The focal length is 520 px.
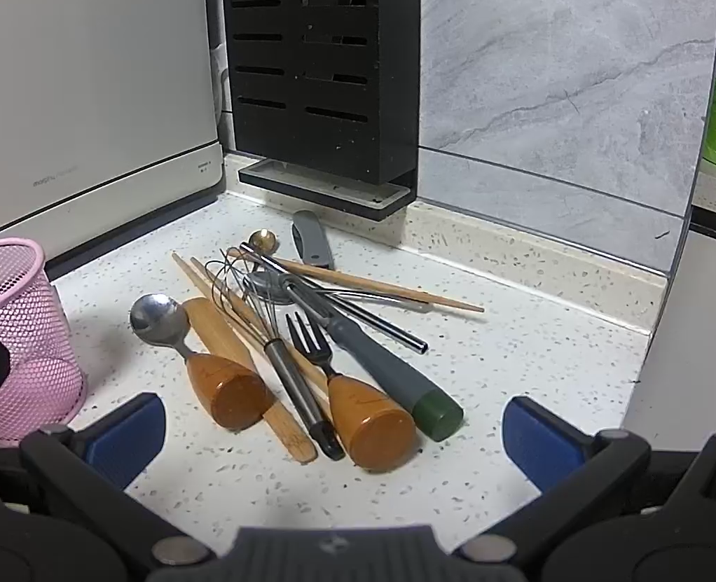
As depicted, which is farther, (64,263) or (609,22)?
(64,263)

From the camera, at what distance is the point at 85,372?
328mm

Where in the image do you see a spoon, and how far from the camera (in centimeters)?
(162, 321), 34.6 centimeters

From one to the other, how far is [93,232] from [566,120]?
415mm

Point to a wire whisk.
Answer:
(260, 321)

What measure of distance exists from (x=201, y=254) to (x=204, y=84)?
0.177 metres

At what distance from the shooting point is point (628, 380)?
300 mm

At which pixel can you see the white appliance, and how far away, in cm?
[15, 104], 34.6 cm

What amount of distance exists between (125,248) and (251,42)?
227mm

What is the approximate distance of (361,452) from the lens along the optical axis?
0.249 m

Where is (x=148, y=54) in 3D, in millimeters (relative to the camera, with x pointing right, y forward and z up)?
(-191, 421, 217)

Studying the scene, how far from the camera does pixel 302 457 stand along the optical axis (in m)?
0.269

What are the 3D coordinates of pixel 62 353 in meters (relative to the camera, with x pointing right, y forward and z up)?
(-0.180, 0.284, -0.039)

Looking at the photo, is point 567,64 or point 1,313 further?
point 567,64

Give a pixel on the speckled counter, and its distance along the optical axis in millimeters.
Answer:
[520, 363], 321 millimeters

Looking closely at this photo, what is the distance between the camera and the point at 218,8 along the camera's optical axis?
1.521 ft

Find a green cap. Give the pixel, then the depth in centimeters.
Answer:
[438, 414], 27.1 centimeters

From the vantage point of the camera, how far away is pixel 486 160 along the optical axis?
1.243 ft

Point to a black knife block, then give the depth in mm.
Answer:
[324, 41], 349 mm

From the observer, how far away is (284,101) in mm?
401

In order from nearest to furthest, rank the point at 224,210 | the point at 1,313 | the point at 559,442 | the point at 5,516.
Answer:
the point at 5,516, the point at 559,442, the point at 1,313, the point at 224,210

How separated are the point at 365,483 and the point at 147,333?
18.6 cm

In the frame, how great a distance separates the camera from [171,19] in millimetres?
424
